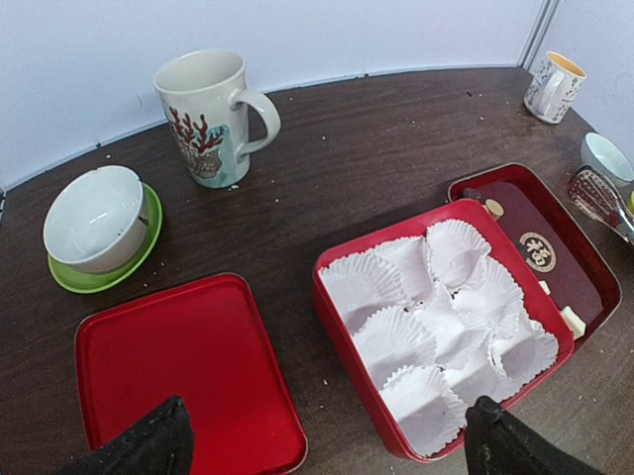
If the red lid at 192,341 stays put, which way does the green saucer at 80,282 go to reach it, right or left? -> right
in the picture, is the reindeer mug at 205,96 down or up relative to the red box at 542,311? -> up
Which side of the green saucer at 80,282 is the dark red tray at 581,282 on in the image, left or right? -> right
